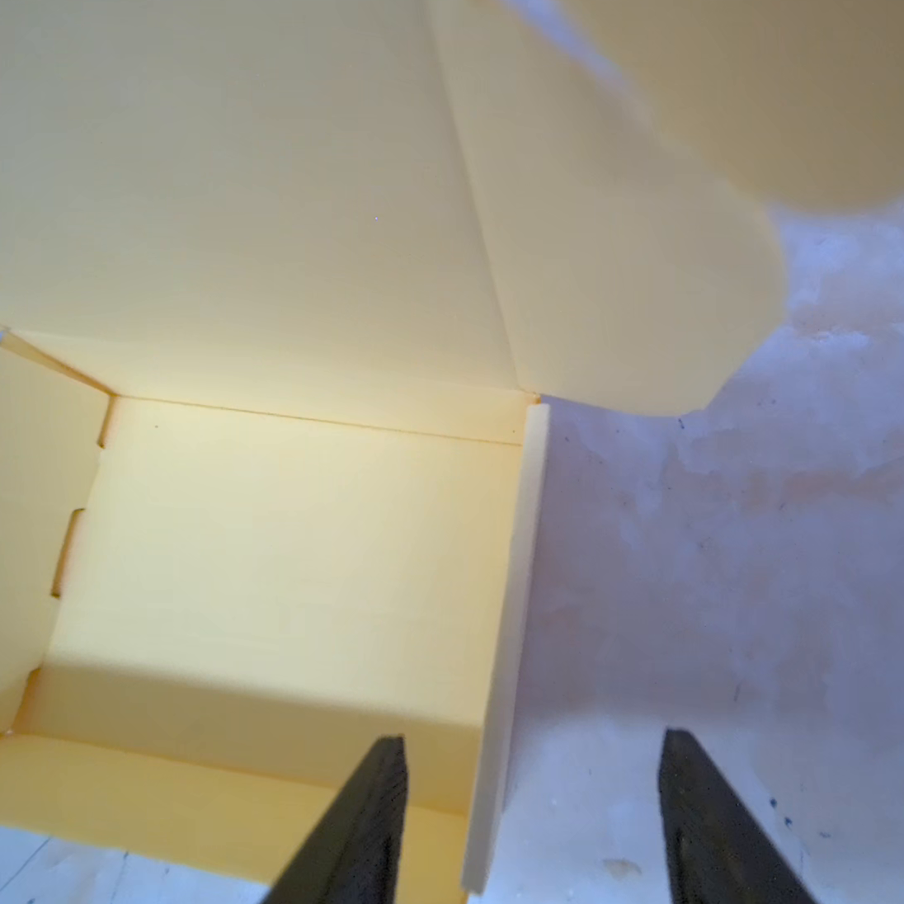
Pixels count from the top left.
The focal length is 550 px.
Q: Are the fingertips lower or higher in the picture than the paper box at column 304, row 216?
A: lower
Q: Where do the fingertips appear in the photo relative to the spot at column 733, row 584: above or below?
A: below
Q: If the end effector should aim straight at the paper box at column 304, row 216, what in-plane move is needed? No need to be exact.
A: 27mm left, then 83mm up
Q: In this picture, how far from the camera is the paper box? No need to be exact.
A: 66mm
